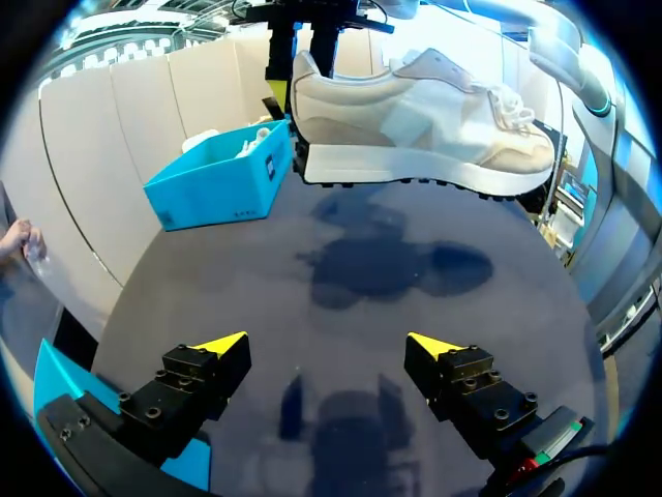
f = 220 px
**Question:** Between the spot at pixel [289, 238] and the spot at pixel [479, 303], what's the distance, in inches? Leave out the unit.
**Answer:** 12.9

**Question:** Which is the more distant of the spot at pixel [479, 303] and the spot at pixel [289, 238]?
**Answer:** spot at pixel [289, 238]

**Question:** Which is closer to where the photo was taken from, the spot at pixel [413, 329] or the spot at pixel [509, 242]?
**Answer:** spot at pixel [413, 329]

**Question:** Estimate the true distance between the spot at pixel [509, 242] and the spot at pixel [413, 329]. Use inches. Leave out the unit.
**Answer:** 11.6

